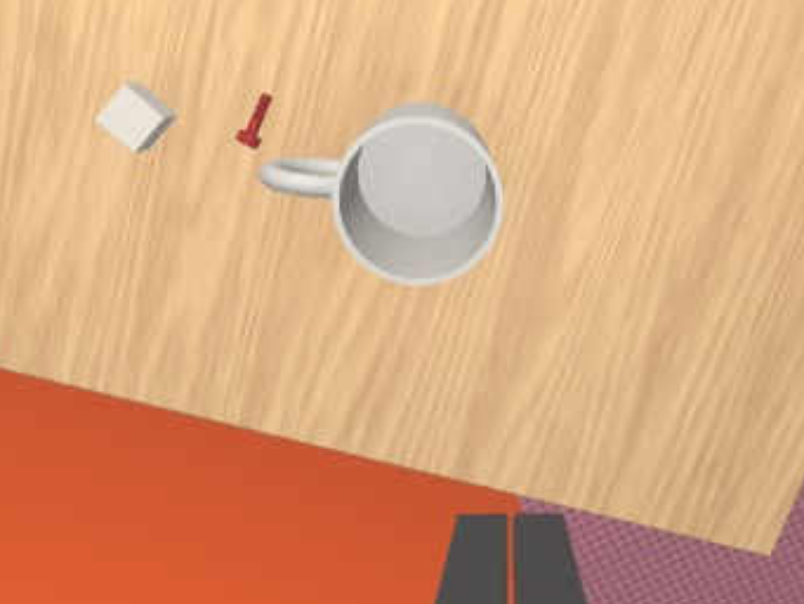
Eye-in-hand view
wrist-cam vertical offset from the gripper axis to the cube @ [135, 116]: 70 mm up
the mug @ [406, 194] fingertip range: 328 mm
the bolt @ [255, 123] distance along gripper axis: 308 mm
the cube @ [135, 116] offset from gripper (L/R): 175 mm to the left
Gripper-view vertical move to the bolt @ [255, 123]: up
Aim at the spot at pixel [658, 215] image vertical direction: up
